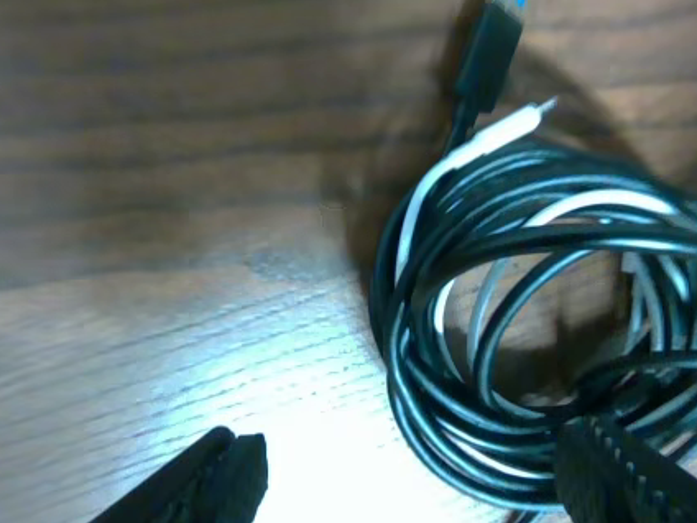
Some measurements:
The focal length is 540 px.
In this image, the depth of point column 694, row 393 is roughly 5.8in.
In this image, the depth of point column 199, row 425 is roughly 5.9in.
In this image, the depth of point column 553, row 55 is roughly 6.2in.
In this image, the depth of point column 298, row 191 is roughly 5.8in.
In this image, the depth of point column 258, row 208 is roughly 5.7in.
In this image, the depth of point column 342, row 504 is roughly 6.4in.
